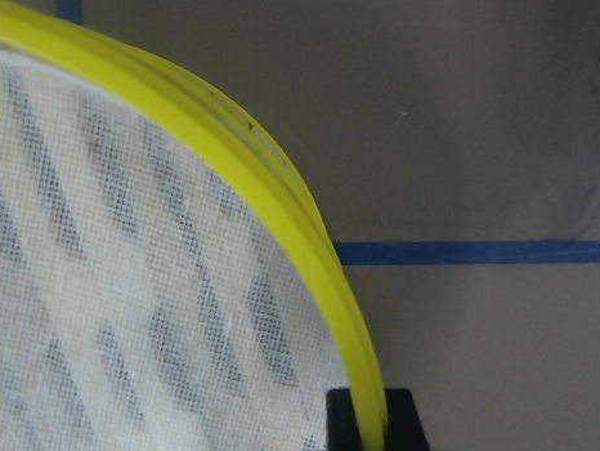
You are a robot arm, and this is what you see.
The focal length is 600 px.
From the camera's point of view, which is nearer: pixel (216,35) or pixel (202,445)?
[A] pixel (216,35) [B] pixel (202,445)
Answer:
[B]
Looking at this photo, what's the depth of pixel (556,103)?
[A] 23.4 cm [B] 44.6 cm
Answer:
[A]
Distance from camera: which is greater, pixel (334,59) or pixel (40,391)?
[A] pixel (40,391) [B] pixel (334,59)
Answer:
[B]
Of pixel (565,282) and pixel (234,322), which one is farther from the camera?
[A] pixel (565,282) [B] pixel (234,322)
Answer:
[A]
